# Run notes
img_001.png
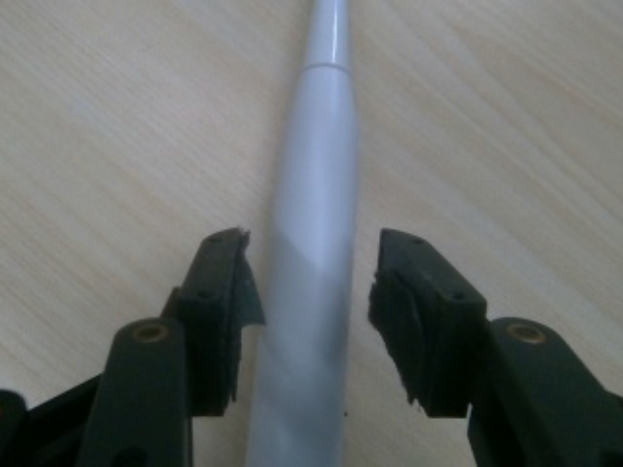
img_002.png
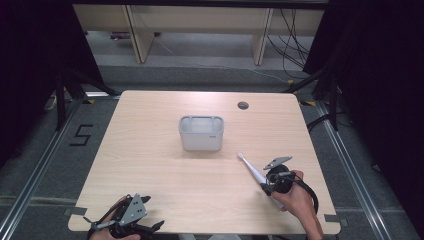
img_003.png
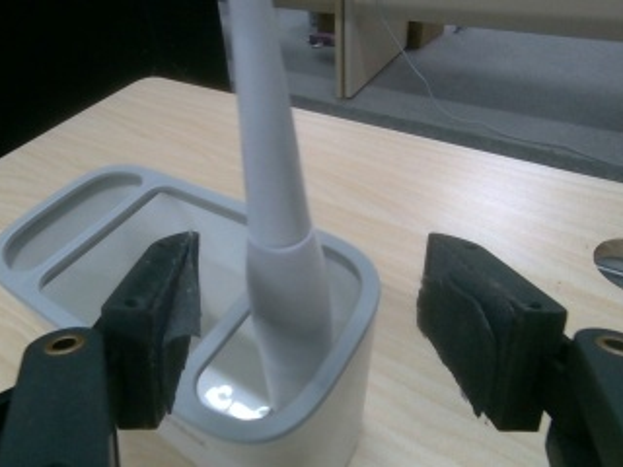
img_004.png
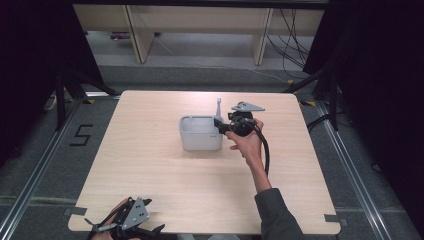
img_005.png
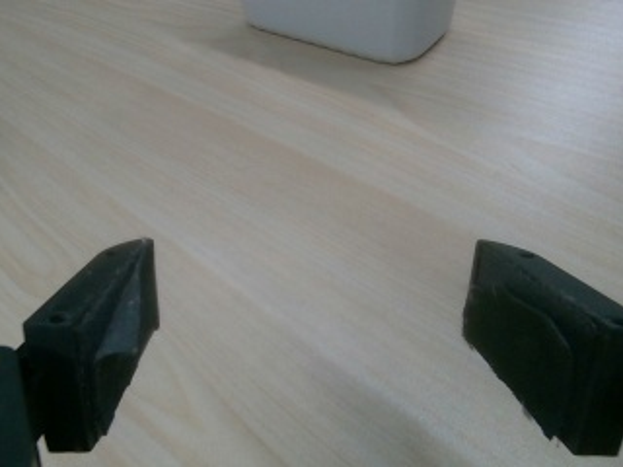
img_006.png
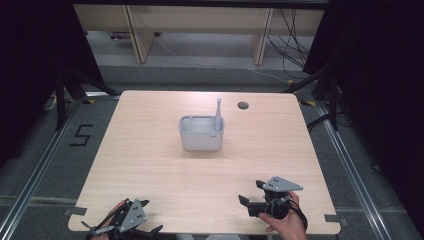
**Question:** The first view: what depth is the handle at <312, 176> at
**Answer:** Approximately 5.1 inches.

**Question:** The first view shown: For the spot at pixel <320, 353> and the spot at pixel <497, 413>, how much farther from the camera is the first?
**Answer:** By about 1.2 inches.

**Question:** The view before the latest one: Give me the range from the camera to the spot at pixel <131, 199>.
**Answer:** 8.4 inches, roughly.

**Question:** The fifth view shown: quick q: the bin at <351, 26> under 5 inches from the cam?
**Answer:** no

